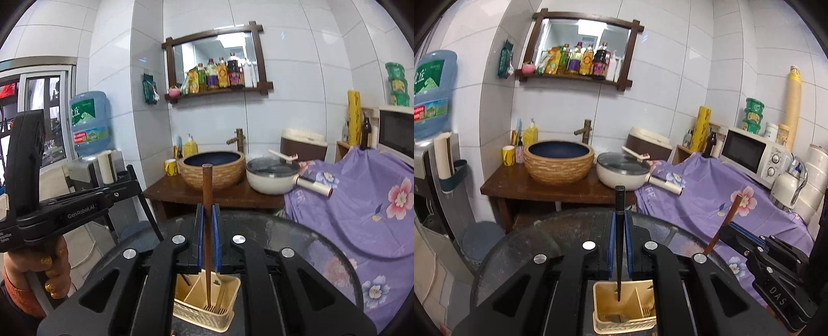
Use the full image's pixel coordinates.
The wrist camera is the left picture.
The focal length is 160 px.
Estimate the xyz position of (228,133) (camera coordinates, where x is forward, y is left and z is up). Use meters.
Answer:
(1.109, -0.151, 0.239)

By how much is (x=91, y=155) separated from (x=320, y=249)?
46.44 inches

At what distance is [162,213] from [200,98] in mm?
838

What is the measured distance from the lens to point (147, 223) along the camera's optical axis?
99.5 centimetres

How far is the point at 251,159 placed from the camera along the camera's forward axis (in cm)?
110.3

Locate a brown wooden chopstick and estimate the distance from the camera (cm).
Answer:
(207, 206), 12.3 cm

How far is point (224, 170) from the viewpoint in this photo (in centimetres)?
76.6

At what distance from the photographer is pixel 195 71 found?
0.95 metres

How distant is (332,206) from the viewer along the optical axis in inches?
19.35

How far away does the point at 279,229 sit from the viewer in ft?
1.61

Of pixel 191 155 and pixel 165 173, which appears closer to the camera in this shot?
pixel 191 155

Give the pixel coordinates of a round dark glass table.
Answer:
[297,232]

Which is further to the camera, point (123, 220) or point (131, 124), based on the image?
point (123, 220)

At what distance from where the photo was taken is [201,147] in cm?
120.0

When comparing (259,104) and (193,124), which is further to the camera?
(193,124)

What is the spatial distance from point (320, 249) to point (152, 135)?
3.545 ft

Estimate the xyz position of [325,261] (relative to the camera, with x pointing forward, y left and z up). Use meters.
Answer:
(0.297, -0.339, -0.271)

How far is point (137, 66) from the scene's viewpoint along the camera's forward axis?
78.3 cm

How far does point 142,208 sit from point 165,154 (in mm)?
443
